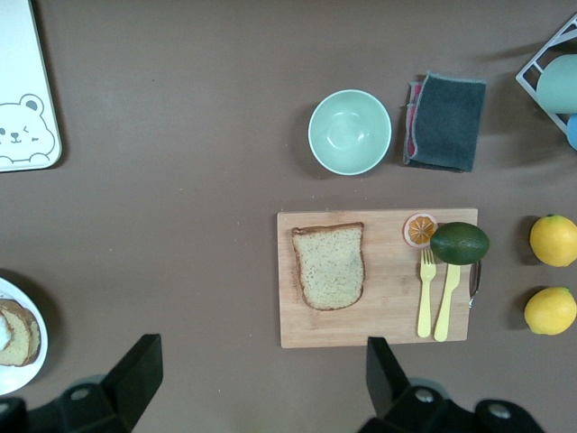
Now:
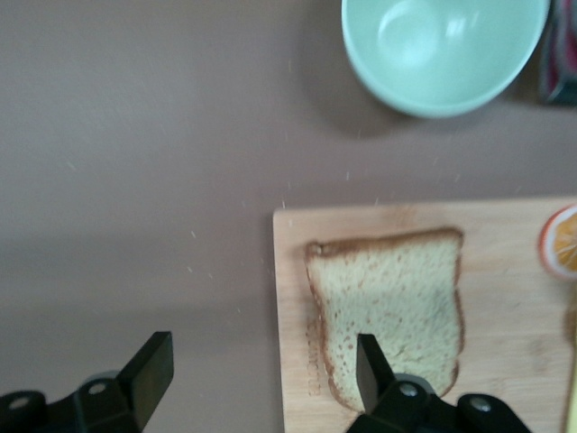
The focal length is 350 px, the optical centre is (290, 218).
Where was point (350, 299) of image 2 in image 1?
[312, 254]
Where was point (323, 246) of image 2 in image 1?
[300, 230]
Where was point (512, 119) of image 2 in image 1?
[391, 171]
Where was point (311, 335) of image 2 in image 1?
[294, 273]
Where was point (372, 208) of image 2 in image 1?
[324, 212]
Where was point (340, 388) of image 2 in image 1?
[307, 297]
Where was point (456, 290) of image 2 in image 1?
[361, 251]
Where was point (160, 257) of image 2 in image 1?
[221, 233]
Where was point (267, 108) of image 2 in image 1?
[275, 164]
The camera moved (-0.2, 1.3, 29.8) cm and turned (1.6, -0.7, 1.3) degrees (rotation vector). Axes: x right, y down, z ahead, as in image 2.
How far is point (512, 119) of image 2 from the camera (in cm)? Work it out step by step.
Same point in image 1: (391, 171)
Lens distortion: small
Without the rotation = (391, 171) rotated by (-1.6, 0.7, -1.3) degrees = (394, 178)
Disparity in x = 394 − 512 = -118 px
Pixels from centre = 394 − 290 = 104 px
Depth = (focal length × move right − pixels from centre × move ahead) ÷ disparity = (350 × (-0.2) − 104 × 29.8) ÷ (-118) = (-70 − 3099.2) ÷ (-118) = -3169.2 ÷ (-118) = 26.9 cm
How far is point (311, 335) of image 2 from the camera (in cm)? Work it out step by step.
Same point in image 1: (294, 273)
Lens distortion: small
Without the rotation = (294, 273) rotated by (-1.6, 0.7, -1.3) degrees = (300, 283)
Disparity in y = 283 − 335 = -52 px
Pixels from centre = 283 − 218 = 65 px
Depth = (focal length × move down − pixels from centre × move ahead) ÷ disparity = (350 × 1.3 − 65 × 29.8) ÷ (-52) = (455 − 1937) ÷ (-52) = -1482 ÷ (-52) = 28.5 cm
